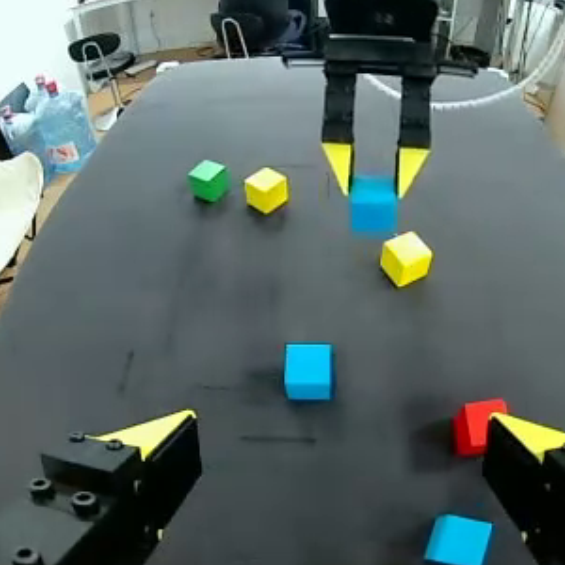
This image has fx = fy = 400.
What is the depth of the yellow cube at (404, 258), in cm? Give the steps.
Actual span: about 4.3 cm
Edge pixels: (383, 269), (428, 247)
Span in the image = sqrt((428 - 383)^2 + (269 - 247)^2) = 50 px
Depth = focal length * actual span / span in the image = 400 * 4.3 / 50 = 34.4 cm
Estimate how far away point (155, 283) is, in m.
0.33
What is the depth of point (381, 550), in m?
0.21
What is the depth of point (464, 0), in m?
2.24
